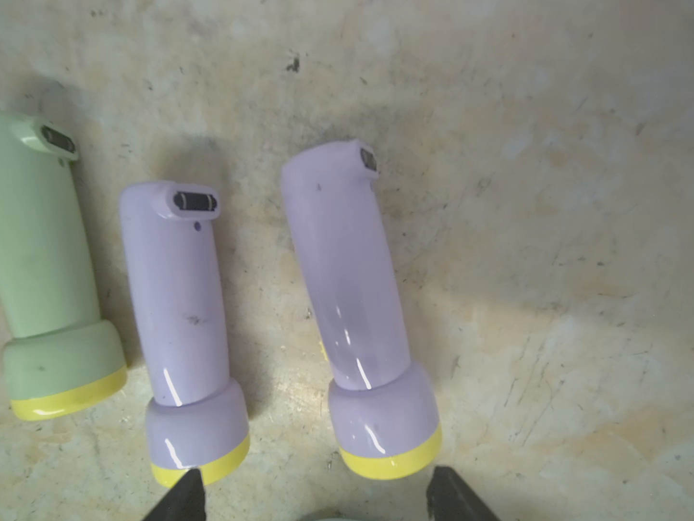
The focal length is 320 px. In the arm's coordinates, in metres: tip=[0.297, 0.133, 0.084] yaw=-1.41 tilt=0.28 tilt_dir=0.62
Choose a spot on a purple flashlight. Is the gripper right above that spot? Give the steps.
Purple flashlight: at (345, 274)
Spot straight below the gripper: (336, 401)
Offset right in the picture ≈ 0.003 m
Offset up in the picture ≈ 0.050 m
Picture right, in the arm's axes = (cos(yaw), sin(yaw)) = (cos(-1.41), sin(-1.41)) = (0.160, -0.987)
Picture up, in the arm's axes = (-sin(yaw), cos(yaw)) = (0.987, 0.160)
Move = offset right · picture right + offset up · picture up = 0.003 · (0.160, -0.987) + 0.050 · (0.987, 0.160) = (0.050, 0.005) m
Target = tip + move = (0.297, 0.133) + (0.050, 0.005) = (0.347, 0.138) m
Length of the move = √(0.050² + 0.005²) = 0.050 m
Lined up (within 0.02 m)? 0.050 ≥ 0.02, so no
